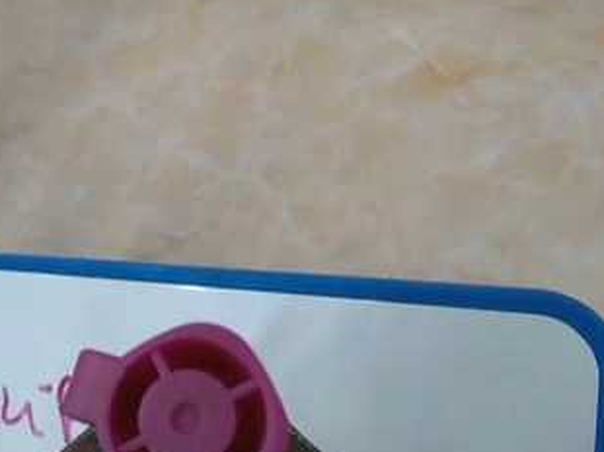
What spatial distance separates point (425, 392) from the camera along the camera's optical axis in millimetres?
212

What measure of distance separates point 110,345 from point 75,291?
22 mm

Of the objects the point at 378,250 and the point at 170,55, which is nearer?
the point at 378,250

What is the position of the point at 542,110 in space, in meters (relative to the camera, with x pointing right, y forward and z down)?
(0.123, 0.411, -0.059)

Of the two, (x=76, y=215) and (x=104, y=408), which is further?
(x=76, y=215)

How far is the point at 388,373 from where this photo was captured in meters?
0.216

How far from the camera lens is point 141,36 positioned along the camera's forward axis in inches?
21.84

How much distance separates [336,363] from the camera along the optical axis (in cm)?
22.1

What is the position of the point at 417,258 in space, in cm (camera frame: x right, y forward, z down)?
(5.7, 39.0, 1.7)

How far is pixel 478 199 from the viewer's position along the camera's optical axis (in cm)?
39.6

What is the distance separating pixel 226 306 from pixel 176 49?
1.119ft

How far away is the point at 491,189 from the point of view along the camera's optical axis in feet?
1.300

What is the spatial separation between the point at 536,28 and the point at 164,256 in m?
0.243

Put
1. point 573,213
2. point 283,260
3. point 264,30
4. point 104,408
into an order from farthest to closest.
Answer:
point 264,30, point 283,260, point 573,213, point 104,408

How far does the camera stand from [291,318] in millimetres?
224

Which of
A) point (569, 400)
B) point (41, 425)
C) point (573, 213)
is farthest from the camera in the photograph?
point (573, 213)

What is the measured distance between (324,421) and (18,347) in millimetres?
120

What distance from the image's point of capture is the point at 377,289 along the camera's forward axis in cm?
21.5

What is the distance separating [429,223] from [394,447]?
194 millimetres

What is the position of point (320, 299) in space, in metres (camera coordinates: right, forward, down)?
(0.005, 0.221, 0.021)

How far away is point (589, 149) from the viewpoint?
390mm

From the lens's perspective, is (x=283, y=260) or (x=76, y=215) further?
(x=76, y=215)

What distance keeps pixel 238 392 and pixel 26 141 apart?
0.508 m
